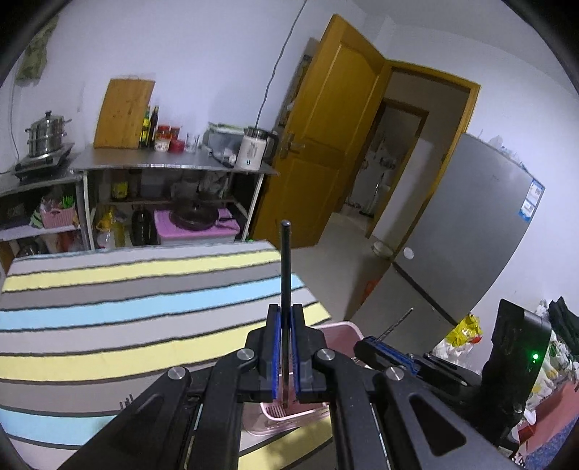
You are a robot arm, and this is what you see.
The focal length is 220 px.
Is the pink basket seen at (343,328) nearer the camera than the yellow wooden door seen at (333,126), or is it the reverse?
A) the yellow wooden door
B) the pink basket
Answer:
B) the pink basket
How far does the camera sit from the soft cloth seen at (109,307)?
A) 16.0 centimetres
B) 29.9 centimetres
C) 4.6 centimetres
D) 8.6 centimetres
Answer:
B) 29.9 centimetres
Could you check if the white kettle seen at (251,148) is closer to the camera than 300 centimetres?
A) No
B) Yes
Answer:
B) Yes
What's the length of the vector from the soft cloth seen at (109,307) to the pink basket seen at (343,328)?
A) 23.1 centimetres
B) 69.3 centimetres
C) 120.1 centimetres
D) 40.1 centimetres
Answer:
D) 40.1 centimetres
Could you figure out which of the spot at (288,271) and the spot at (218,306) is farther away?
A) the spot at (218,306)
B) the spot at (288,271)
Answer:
A) the spot at (218,306)
